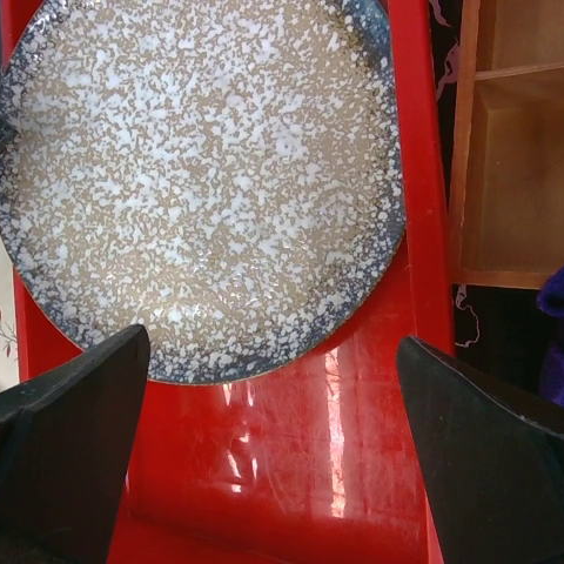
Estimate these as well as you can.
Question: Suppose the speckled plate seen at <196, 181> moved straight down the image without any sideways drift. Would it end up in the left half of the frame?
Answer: yes

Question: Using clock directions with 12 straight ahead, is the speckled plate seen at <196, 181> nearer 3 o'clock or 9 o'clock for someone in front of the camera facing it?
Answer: 3 o'clock

